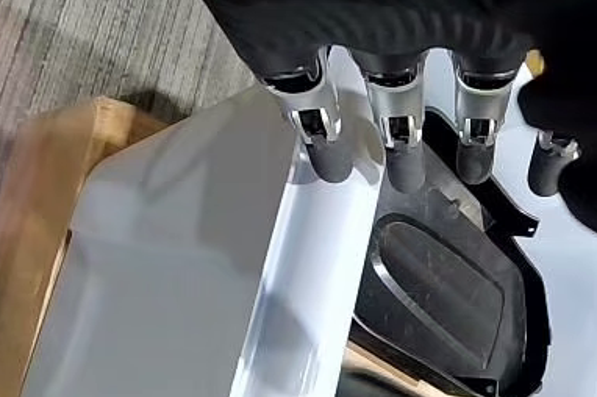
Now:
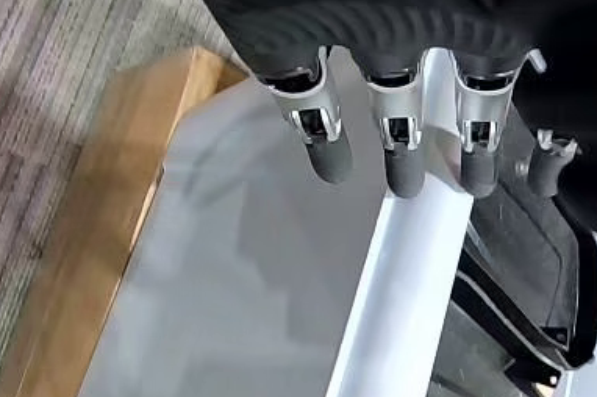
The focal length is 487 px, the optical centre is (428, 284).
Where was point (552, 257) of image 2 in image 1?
[492, 292]
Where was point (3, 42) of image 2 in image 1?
out of view
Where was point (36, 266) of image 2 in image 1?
out of view
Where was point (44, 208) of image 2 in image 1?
out of view
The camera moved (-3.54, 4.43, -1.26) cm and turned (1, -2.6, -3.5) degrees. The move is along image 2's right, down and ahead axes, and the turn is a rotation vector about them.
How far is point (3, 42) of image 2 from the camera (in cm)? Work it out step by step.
Match in image 1: out of view, so can't triangulate
Depth by eye ≈ 45.6 cm
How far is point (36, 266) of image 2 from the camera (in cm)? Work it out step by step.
Match in image 1: out of view, so can't triangulate
Depth by eye ≈ 47.8 cm
